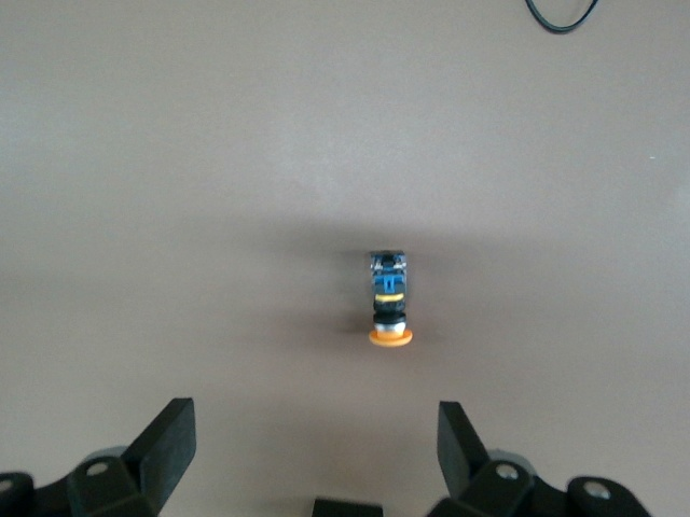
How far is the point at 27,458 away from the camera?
0.437m

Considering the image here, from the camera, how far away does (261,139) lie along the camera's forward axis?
0.374 metres

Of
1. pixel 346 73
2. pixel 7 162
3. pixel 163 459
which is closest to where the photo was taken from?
pixel 163 459

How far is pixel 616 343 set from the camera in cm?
38.6

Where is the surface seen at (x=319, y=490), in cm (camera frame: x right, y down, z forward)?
(-2.9, 23.7, 42.5)

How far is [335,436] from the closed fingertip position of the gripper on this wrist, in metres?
0.277

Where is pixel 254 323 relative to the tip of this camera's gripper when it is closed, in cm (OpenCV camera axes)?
(-7.8, 0.1, 23.7)

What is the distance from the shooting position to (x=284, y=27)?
35.8 centimetres

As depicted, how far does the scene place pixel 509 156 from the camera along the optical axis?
1.198 ft

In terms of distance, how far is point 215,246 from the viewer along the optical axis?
391mm

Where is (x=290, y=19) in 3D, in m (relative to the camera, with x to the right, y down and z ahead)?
(-0.049, -0.207, 0.357)

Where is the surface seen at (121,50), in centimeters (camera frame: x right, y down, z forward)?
(-20.1, -18.7, 36.7)

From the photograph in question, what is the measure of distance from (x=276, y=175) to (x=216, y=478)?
1.039ft

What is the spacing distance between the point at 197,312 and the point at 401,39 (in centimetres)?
31.0

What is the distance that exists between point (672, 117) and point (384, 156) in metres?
0.247

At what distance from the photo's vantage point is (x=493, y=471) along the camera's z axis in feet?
0.343

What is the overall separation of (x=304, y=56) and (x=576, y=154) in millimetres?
252

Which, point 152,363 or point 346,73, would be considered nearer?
point 346,73

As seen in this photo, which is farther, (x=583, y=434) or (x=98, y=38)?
(x=583, y=434)

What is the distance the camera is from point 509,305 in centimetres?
38.6

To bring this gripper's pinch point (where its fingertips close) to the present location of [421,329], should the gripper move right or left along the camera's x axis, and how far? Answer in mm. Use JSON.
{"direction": "right", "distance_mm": 80}

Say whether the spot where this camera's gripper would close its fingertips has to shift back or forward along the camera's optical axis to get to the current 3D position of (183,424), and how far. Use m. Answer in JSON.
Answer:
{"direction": "back", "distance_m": 0.023}

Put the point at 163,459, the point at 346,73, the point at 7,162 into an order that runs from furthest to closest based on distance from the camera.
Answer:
the point at 7,162
the point at 346,73
the point at 163,459

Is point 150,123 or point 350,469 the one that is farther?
point 350,469

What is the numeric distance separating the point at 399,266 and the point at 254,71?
0.697 ft

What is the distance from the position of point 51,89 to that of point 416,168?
339 mm

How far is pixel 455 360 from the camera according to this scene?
39.7 centimetres
